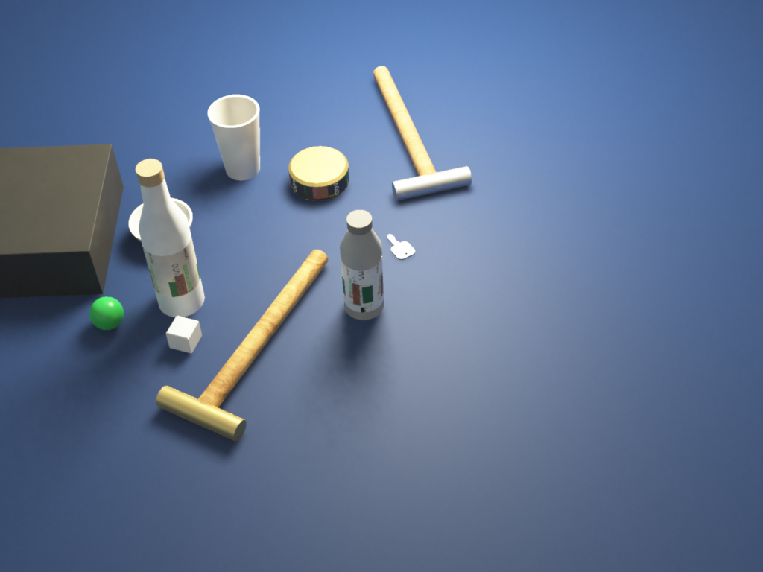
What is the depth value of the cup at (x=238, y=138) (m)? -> 1.49 m
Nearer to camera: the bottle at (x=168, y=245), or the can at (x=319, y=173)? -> the bottle
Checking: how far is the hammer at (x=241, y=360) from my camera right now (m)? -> 1.31 m
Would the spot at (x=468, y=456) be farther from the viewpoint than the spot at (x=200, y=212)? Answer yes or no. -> no
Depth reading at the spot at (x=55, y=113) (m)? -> 1.68 m
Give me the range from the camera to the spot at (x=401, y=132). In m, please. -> 1.60 m
